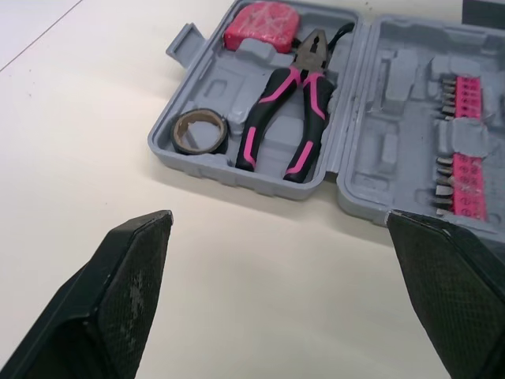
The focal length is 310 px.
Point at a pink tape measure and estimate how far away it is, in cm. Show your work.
Location: (260, 24)
Edge pixels: (229, 25), (297, 28)
Size in the image = sqrt((297 - 229)^2 + (28 - 25)^2) = 68 px
Actual size ≈ 6.0 cm
Depth = focal length * actual size / size in the image = 310 * 6.0 / 68 = 27.4 cm
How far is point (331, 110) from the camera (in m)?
0.220
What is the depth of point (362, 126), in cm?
21.7
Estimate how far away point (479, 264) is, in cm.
6.3
